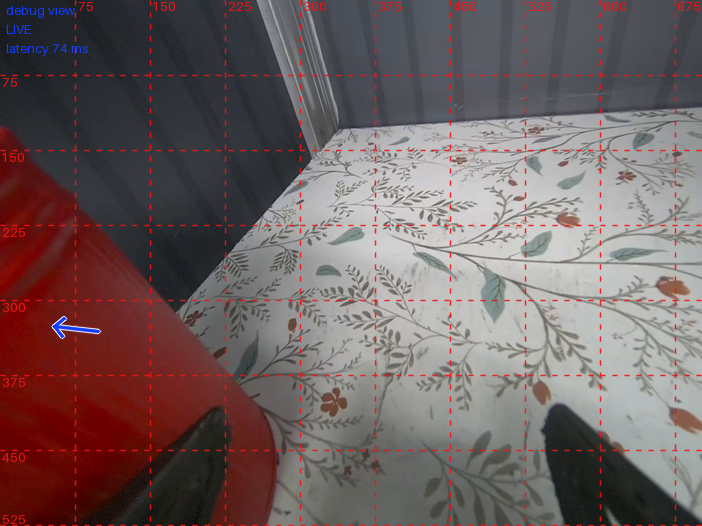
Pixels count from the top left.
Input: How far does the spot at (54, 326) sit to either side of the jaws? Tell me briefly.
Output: 3.1 inches to the left.
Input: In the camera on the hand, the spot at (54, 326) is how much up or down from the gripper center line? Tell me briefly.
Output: A correction of 1.5 inches up.
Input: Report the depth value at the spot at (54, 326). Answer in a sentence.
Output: I'd estimate 3.0 inches.
